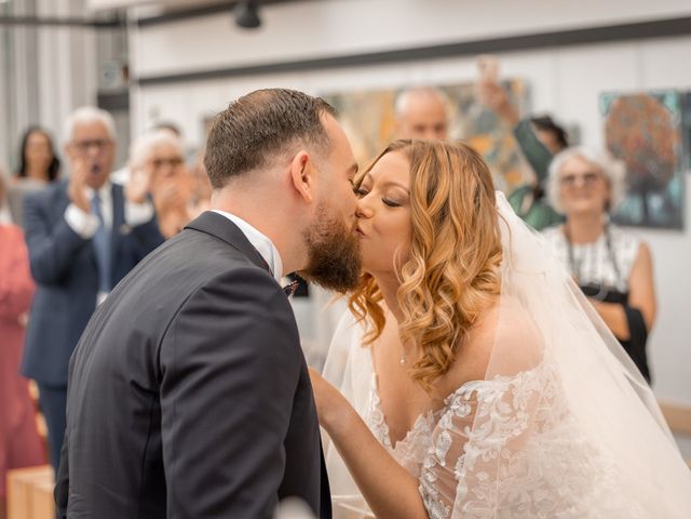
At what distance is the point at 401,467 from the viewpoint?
2.25 metres

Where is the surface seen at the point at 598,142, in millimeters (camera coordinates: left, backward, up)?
(-1377, -5723, 637)

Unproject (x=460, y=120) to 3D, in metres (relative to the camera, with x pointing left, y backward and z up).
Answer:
(-0.72, -6.62, 0.87)

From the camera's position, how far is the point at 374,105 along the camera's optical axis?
7266 millimetres

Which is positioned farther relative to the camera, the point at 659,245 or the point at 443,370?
the point at 659,245

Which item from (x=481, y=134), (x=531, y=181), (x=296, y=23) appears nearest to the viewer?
(x=531, y=181)

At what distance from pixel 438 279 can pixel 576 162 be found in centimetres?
239

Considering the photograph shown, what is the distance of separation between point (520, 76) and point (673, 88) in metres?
1.04

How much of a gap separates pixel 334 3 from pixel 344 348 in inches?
202

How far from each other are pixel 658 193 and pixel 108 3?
5269 millimetres

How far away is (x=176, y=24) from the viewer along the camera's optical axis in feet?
30.1

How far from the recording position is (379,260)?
2350 mm

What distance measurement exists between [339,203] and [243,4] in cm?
595

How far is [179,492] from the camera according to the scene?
1.49 m

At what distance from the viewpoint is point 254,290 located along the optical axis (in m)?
1.55

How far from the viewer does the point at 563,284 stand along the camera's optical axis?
2.58m

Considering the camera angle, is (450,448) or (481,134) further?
(481,134)

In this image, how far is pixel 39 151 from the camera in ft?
28.1

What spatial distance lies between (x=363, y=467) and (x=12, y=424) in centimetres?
319

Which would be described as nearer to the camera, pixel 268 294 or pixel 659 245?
pixel 268 294

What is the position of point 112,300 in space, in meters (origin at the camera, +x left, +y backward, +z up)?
(0.39, -1.77, -0.07)

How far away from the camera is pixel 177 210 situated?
14.8 feet

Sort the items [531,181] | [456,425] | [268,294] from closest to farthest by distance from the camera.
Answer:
[268,294]
[456,425]
[531,181]
